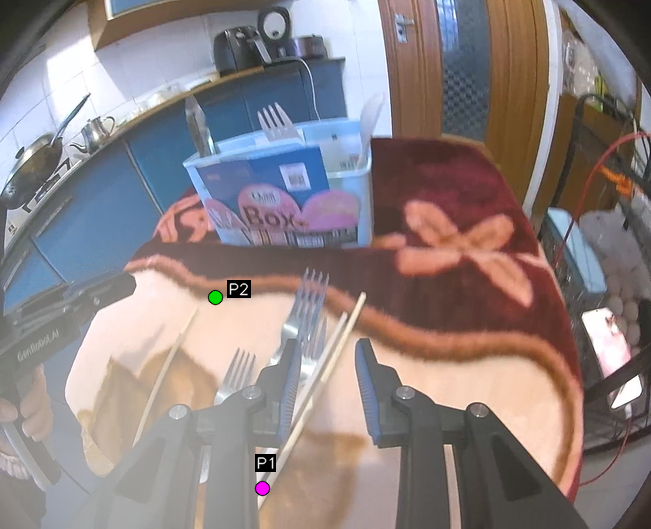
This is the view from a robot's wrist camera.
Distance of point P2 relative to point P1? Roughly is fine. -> 18 centimetres.
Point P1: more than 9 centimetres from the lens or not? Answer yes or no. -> Yes.
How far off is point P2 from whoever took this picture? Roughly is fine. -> 23 centimetres.
